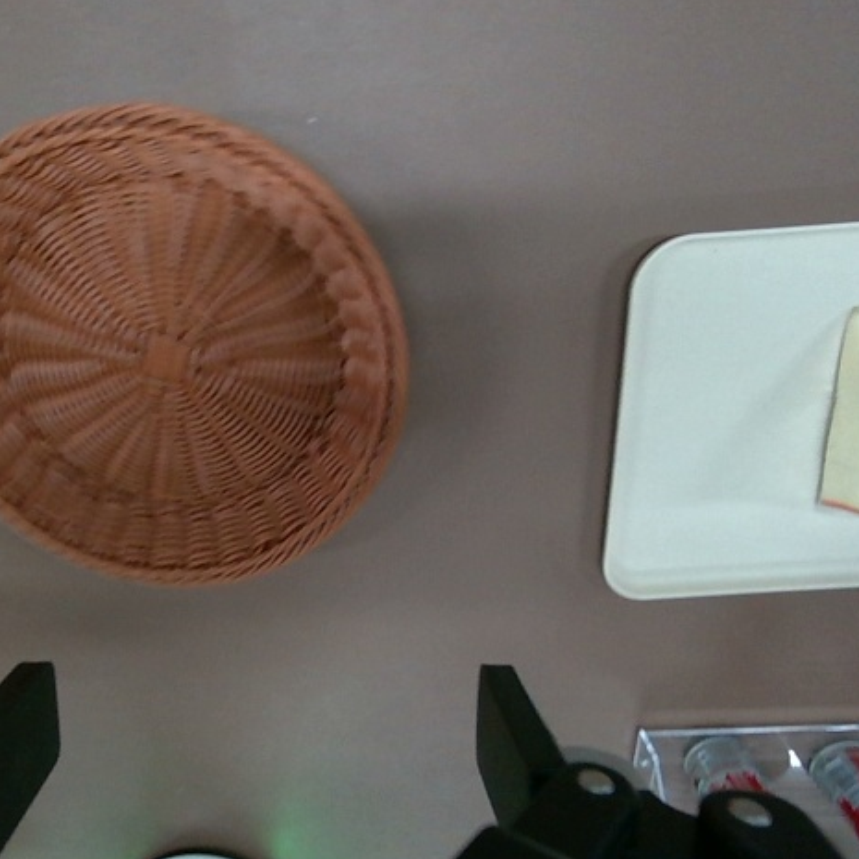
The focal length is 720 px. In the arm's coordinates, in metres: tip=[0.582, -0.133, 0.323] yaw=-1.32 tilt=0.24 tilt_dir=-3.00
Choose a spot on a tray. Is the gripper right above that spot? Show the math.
Tray: at (728, 438)
Where the gripper would land: (316, 335)
Gap right in the image ≈ 0.281 m
Gap up in the image ≈ -0.077 m
Image right, in the arm's axes = (cos(yaw), sin(yaw)) = (cos(-1.32), sin(-1.32)) = (0.248, -0.969)
Image up, in the arm's axes = (-sin(yaw), cos(yaw)) = (0.969, 0.248)
Move = gap right × image right + gap up × image up = 0.281 × (0.248, -0.969) + (-0.077) × (0.969, 0.248) = (-0.005, -0.291) m
New position = tip + move = (0.582, -0.133) + (-0.005, -0.291) = (0.577, -0.424) m
Distance to move = √((-0.005)² + (-0.291)²) = 0.291 m
Lined up (within 0.02 m)? 0.291 ≥ 0.02, so no
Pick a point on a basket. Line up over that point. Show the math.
Basket: at (157, 346)
Where the gripper would land: (316, 335)
Gap right in the image ≈ -0.100 m
Gap up in the image ≈ -0.006 m
Image right, in the arm's axes = (cos(yaw), sin(yaw)) = (cos(-1.32), sin(-1.32)) = (0.248, -0.969)
Image up, in the arm's axes = (-sin(yaw), cos(yaw)) = (0.969, 0.248)
Move = gap right × image right + gap up × image up = -0.100 × (0.248, -0.969) + (-0.006) × (0.969, 0.248) = (-0.031, 0.095) m
New position = tip + move = (0.582, -0.133) + (-0.031, 0.095) = (0.551, -0.038) m
Distance to move = √((-0.031)² + 0.095²) = 0.100 m
Already lined up (within 0.02 m)? 0.100 ≥ 0.02, so no
